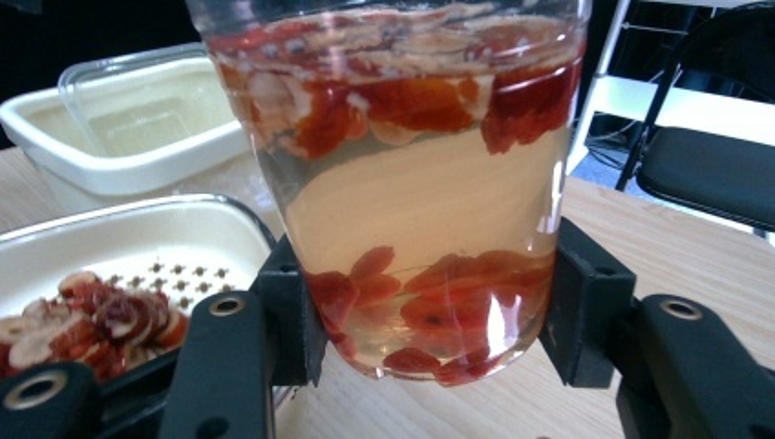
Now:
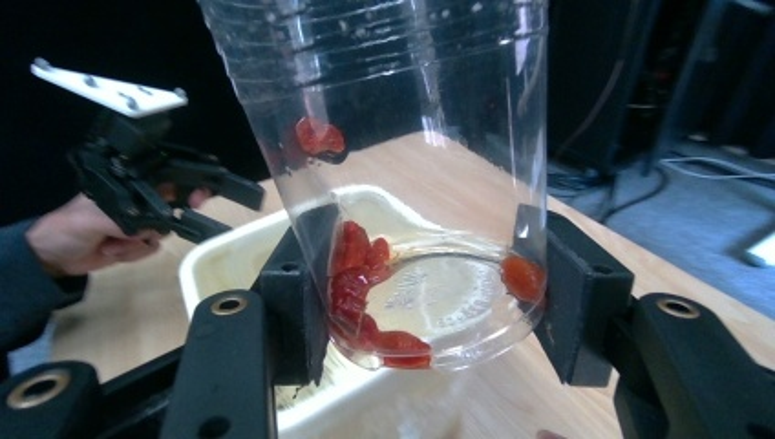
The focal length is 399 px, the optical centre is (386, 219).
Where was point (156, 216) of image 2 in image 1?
out of view
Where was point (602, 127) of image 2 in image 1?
hidden
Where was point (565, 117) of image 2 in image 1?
hidden
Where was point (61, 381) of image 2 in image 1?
on the gripper
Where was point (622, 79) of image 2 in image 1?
hidden
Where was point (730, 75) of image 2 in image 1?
hidden
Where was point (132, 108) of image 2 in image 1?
out of view
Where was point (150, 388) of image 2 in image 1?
on the gripper
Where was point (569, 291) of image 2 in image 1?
on the gripper
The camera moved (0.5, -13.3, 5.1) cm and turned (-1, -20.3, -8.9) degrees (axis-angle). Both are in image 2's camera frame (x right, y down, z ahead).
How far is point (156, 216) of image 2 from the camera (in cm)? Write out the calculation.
Same point in image 1: out of view, so can't triangulate
Depth ≈ 29.0 cm
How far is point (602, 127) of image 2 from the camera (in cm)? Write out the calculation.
Same point in image 1: hidden, so can't triangulate
Depth ≈ 146.3 cm
